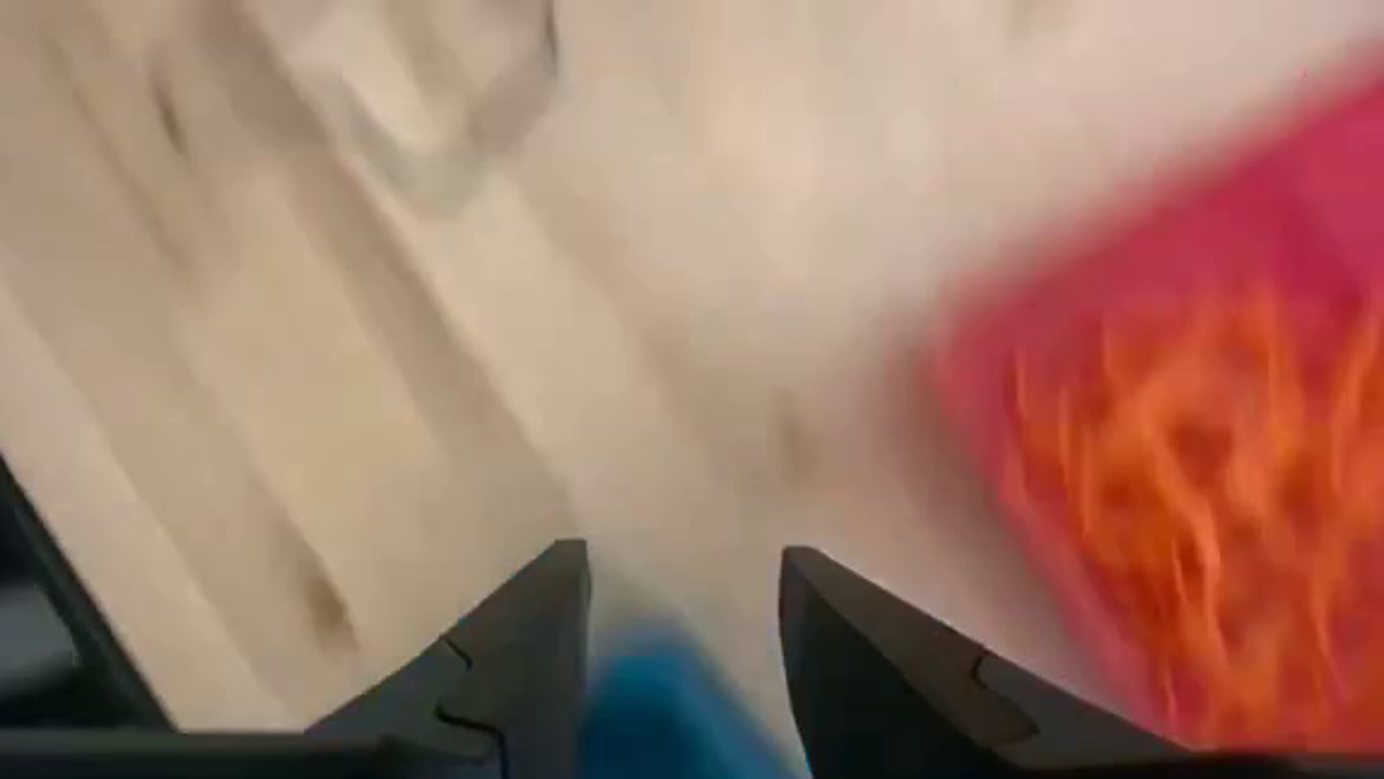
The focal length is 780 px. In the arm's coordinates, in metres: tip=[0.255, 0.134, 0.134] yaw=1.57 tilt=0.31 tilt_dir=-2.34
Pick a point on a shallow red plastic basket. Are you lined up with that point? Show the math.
Shallow red plastic basket: at (1274, 225)
Spot straight below the gripper: (750, 432)
Gap right in the image ≈ 0.141 m
Gap up in the image ≈ 0.061 m
Image right, in the arm's axes = (cos(yaw), sin(yaw)) = (cos(1.57), sin(1.57)) = (0.001, 1.000)
Image up, in the arm's axes = (-sin(yaw), cos(yaw)) = (-1.000, 0.001)
Move = gap right × image right + gap up × image up = 0.141 × (0.001, 1.000) + 0.061 × (-1.000, 0.001) = (-0.061, 0.141) m
New position = tip + move = (0.255, 0.134) + (-0.061, 0.141) = (0.194, 0.275) m
Length of the move = √((-0.061)² + 0.141²) = 0.154 m
Lined up (within 0.02 m)? 0.154 ≥ 0.02, so no
